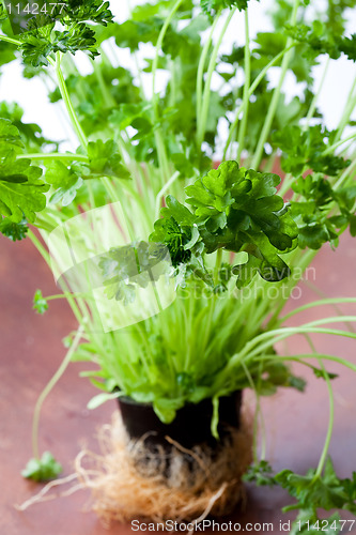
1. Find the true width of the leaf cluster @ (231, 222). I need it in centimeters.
My estimate is 4.6 centimeters.
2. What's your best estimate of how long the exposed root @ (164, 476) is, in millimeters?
Somewhere around 77 millimeters.
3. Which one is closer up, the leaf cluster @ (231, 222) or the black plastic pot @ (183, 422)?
The leaf cluster sits closer.
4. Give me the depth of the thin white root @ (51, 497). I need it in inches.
About 19.5 inches.
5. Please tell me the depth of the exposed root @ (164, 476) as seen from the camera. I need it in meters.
I'd estimate 0.462 meters.
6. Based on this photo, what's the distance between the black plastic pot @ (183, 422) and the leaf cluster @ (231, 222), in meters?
About 0.145 meters apart.
